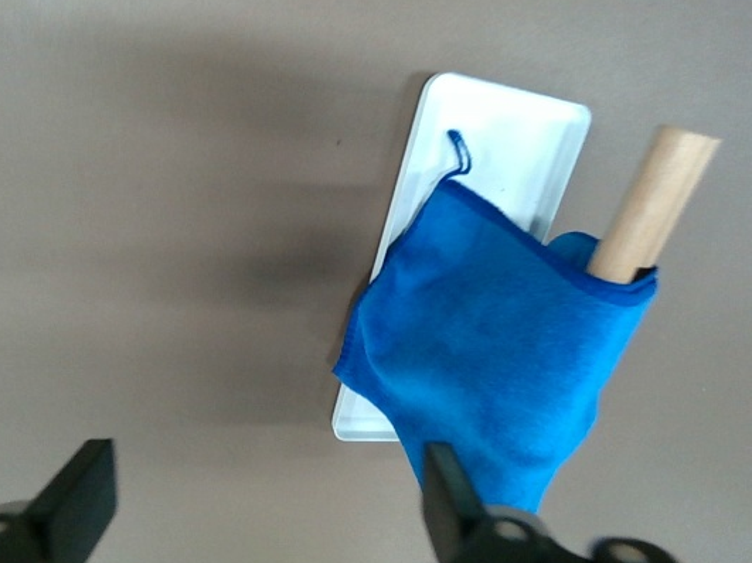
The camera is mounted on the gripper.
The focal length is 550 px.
<question>The towel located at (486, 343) — how much sideways and how much up or down to line up? Roughly is fine.</question>
<answer>right: 9 cm, then up: 2 cm</answer>
<question>How far ahead, along the approach direction, is the towel from the gripper fingers? Roughly is fine.</question>
<answer>9 cm</answer>
